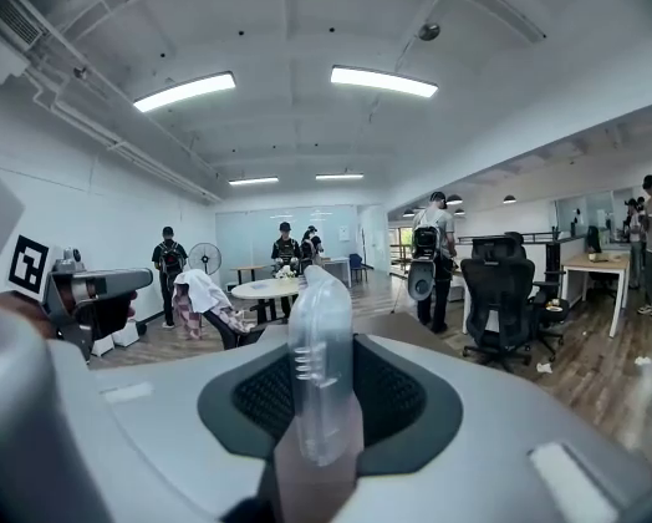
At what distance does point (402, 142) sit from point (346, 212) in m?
2.462

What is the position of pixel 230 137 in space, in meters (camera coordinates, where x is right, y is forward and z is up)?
(-2.148, 3.430, 2.695)

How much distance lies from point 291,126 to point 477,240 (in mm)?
3955

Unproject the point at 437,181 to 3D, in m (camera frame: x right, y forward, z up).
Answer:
(2.242, 3.223, 1.597)

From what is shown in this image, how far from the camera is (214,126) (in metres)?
2.916

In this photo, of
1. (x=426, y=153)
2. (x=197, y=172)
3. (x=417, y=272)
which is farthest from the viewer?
(x=197, y=172)

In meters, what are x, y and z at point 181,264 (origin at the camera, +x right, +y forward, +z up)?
(-2.455, 2.776, -0.089)

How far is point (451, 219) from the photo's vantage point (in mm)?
1801

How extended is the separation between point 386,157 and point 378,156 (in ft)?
0.813

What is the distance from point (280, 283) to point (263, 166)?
4.234m

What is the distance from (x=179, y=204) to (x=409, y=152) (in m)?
5.761

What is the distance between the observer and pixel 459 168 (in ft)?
8.479

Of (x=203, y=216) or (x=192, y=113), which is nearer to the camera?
(x=192, y=113)

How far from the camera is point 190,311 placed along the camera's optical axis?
1.308 m

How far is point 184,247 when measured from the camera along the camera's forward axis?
3.970 m

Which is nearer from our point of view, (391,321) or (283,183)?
(391,321)

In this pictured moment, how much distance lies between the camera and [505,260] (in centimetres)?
88.4

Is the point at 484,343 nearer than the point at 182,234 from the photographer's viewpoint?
Yes

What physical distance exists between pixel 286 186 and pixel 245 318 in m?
3.763

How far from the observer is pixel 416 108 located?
269.4 cm

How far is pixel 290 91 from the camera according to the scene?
233.7 cm

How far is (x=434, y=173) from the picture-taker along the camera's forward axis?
10.593 ft

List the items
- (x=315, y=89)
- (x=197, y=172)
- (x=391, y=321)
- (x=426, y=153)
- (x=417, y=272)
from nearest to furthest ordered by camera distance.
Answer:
(x=391, y=321)
(x=417, y=272)
(x=315, y=89)
(x=426, y=153)
(x=197, y=172)
